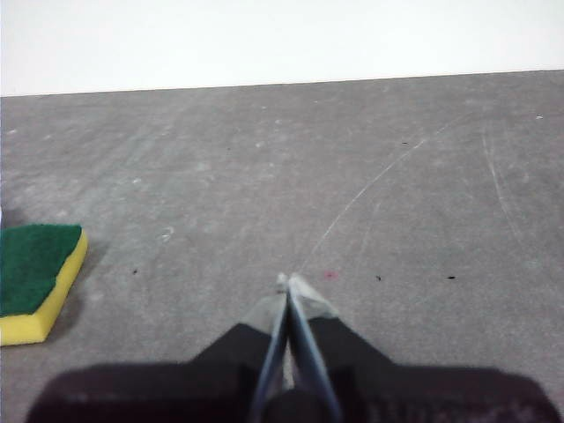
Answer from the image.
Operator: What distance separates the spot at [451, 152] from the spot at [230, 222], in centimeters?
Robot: 27.1 cm
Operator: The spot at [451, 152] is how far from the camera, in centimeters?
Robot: 46.1 cm
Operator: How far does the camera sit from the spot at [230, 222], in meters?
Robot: 0.373 m
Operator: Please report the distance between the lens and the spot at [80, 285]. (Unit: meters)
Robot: 0.314 m
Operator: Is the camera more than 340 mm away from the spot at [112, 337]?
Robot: no
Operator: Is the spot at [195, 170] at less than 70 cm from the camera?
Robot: yes
